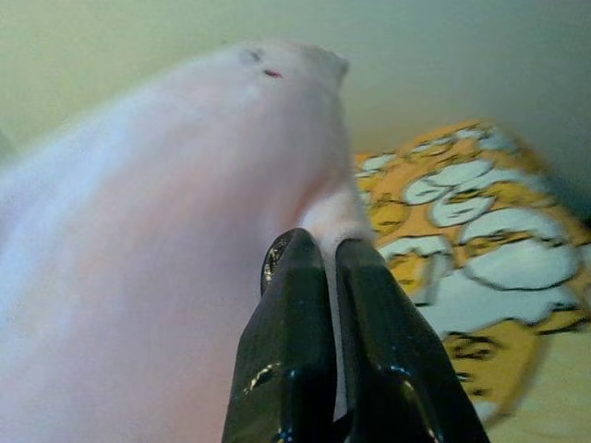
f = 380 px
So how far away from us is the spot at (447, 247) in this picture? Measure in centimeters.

Depth: 52.4cm.

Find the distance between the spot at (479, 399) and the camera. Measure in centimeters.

I'd estimate 30.8cm.

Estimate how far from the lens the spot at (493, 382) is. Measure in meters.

The camera is 0.317m from the spot at (493, 382).

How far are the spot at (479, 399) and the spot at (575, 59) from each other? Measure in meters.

About 0.848m, straight-line.

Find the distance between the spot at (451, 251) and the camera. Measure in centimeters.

It's 51.3cm away.

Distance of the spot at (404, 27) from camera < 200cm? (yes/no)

yes

